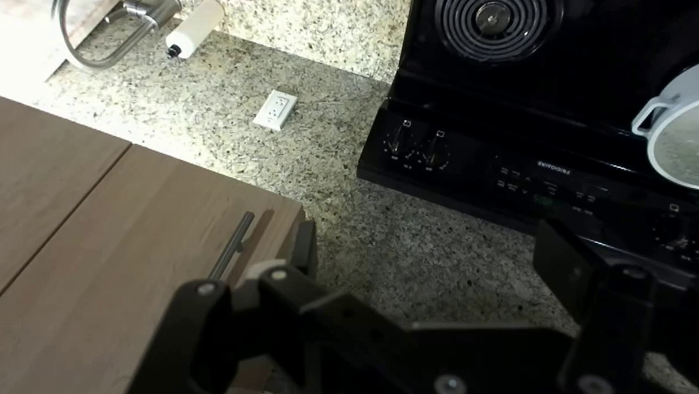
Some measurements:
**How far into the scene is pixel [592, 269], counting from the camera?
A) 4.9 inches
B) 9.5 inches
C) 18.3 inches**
A

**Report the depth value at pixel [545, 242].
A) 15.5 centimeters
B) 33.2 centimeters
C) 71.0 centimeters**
A

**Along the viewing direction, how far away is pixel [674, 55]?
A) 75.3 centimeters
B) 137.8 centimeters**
A

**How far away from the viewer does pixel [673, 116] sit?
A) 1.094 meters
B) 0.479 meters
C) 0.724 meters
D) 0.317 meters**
C

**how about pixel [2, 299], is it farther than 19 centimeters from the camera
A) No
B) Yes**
B

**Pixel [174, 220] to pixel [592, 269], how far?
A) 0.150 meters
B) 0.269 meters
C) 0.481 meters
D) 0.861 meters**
C

